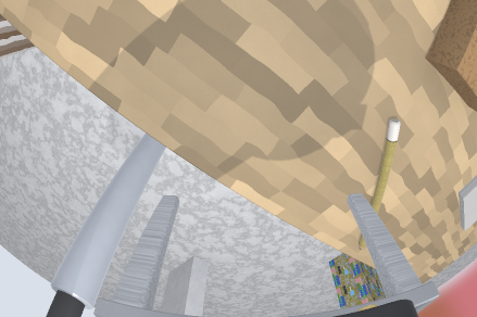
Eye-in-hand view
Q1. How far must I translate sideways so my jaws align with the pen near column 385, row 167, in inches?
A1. 3.3 inches right

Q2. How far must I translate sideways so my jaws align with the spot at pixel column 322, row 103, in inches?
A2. 1.3 inches right

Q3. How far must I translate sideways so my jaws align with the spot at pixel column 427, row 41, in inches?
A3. 3.9 inches right

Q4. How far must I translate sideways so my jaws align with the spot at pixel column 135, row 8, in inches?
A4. 2.5 inches left

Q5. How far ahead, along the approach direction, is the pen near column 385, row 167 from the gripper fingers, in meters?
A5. 0.038 meters

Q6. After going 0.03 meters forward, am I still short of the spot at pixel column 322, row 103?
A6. Yes

